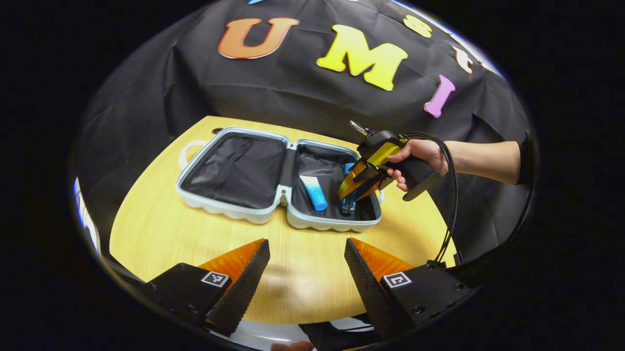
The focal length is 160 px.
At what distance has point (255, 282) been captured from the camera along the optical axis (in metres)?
0.086

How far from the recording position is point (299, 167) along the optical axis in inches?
17.37

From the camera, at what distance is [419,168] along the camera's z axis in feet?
0.711

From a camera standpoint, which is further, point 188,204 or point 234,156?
point 234,156

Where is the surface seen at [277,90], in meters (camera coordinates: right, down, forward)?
(-0.136, -0.385, 0.511)

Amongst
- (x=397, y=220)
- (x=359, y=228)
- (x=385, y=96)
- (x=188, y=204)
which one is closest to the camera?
(x=188, y=204)

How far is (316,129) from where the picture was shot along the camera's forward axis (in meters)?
0.664

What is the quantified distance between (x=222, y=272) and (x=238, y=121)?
668 millimetres

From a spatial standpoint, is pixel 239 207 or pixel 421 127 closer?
pixel 239 207

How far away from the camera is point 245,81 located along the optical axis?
0.458 meters

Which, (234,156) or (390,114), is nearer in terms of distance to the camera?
(234,156)

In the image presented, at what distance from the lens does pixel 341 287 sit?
222 millimetres

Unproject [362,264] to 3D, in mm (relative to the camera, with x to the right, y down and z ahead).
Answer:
(36, 72, 90)

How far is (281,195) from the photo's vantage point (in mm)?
276

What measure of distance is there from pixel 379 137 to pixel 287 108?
0.469 meters

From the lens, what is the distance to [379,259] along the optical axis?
95 millimetres

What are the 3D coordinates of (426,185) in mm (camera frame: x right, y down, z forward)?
(191, 17, 208)

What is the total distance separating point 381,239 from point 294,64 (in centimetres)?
71.6

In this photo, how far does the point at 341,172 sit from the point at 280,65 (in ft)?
1.681

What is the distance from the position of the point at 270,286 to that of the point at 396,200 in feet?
1.640

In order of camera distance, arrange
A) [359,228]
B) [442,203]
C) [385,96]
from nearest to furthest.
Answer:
[359,228]
[385,96]
[442,203]

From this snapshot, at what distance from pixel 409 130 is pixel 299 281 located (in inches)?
33.64

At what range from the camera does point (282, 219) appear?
311 mm
